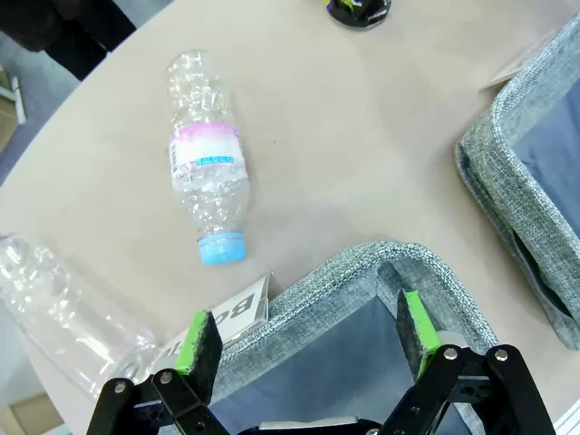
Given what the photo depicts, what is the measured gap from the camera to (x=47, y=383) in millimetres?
271

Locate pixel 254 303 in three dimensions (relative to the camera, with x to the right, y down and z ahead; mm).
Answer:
(-23, 51, 202)

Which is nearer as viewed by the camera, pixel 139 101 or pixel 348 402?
pixel 348 402

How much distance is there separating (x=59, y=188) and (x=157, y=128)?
0.447 ft

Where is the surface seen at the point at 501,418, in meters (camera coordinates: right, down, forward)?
(0.060, 0.056, 0.068)

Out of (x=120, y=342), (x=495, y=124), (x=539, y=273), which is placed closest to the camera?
(x=495, y=124)

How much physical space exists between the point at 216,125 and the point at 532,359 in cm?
31.6

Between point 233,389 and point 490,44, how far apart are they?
1.256ft

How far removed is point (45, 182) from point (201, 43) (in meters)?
0.23

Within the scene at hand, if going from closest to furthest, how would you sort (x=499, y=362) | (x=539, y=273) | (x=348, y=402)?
(x=499, y=362), (x=539, y=273), (x=348, y=402)

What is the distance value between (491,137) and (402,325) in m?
0.11

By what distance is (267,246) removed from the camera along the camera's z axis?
9.84 inches

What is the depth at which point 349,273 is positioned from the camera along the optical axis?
0.554ft

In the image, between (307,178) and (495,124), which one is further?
(307,178)

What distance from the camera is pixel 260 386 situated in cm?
23.9

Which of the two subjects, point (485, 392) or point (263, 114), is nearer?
point (485, 392)

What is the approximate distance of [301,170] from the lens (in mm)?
252

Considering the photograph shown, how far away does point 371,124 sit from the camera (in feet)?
0.81

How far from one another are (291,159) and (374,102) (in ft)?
0.27

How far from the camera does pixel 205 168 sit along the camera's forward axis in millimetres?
210

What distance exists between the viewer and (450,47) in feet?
0.79

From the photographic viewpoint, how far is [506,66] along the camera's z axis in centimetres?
23.2

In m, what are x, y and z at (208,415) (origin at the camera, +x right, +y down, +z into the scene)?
(-0.022, 0.052, 0.076)
